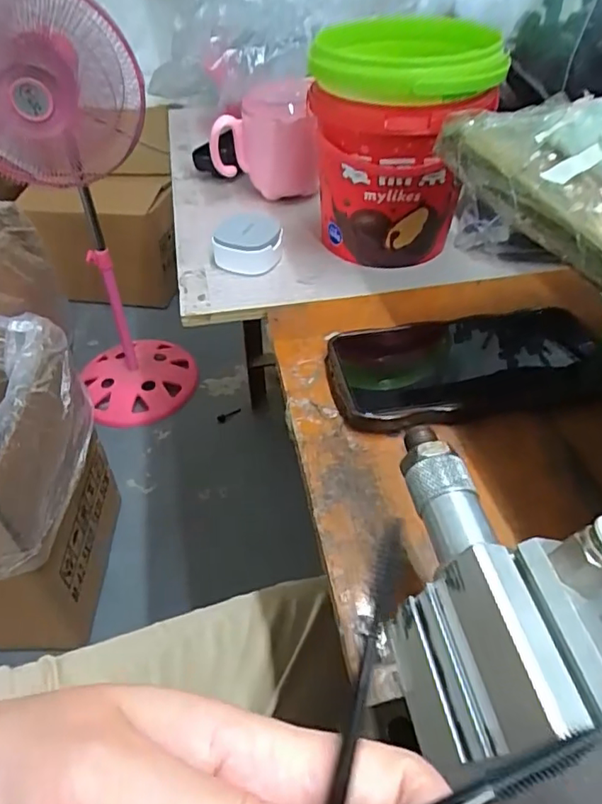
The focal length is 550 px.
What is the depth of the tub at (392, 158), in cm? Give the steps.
Opposite edges: (409, 16), (409, 266)
True span ≈ 19.3 cm
Span in pixels = 266 − 16 = 250 px
Distance = focal length × true span / span in pixels = 550 × 19.3 / 250 = 42.5 cm
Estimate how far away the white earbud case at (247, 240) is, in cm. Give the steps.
Opposite edges: (211, 244), (282, 244)
True span ≈ 6.0 cm
Span in pixels = 282 − 211 = 71 px
Distance = focal length × true span / span in pixels = 550 × 6.0 / 71 = 46.5 cm
